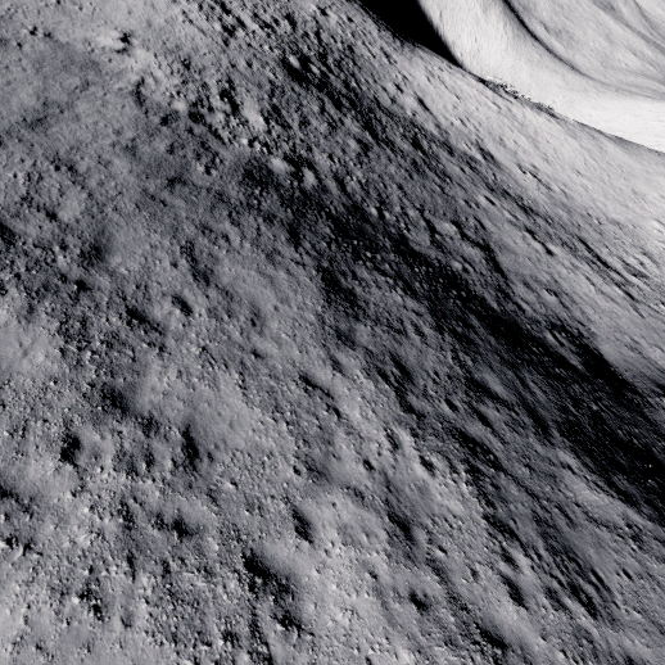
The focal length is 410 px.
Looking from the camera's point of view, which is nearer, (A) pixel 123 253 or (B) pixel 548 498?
(B) pixel 548 498

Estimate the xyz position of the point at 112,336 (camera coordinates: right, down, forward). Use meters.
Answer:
(-4.59, 0.11, 8.49)

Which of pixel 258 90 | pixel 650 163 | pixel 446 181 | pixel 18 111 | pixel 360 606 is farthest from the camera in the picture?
pixel 650 163

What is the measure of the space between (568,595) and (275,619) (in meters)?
5.70

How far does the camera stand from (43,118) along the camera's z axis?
41.1ft

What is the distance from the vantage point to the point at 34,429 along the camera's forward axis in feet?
22.2

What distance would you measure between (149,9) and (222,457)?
24.0m

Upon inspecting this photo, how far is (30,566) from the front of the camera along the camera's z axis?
5538mm

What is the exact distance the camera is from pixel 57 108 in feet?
43.1

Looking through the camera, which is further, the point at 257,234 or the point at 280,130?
the point at 280,130

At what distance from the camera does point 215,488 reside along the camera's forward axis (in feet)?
23.4

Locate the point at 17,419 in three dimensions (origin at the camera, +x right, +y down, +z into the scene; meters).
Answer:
(-5.29, 1.46, 6.77)

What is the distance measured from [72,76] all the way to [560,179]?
31.2m

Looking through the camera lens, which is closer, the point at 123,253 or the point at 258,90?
the point at 123,253

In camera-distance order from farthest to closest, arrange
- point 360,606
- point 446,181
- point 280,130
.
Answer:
point 446,181
point 280,130
point 360,606

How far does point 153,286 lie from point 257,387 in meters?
3.61

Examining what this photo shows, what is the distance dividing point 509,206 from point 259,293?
20.1 m

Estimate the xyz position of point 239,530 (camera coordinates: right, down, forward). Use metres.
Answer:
(-1.57, 3.35, 6.77)

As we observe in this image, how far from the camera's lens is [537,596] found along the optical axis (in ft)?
24.8

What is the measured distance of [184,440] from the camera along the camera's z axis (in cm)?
753

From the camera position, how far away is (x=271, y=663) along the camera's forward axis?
18.6 feet

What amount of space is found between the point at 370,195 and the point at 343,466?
13.3 m

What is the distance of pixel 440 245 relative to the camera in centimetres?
1771
